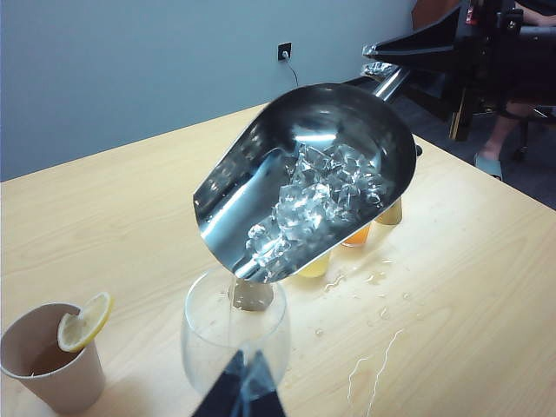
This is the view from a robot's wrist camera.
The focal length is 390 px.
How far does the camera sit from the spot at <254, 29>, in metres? 2.061 metres
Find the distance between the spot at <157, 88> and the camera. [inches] 74.2 inches
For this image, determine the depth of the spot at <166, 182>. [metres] 0.663 metres
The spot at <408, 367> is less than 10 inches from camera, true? no
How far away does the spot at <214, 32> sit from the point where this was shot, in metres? 1.922 metres
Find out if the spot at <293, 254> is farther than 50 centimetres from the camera no
